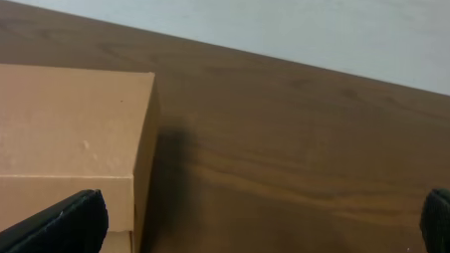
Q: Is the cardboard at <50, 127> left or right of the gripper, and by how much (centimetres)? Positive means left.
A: 13.5
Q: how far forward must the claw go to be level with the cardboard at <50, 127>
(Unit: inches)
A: 4.2
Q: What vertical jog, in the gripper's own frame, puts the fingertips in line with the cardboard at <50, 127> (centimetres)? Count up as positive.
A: -3.4
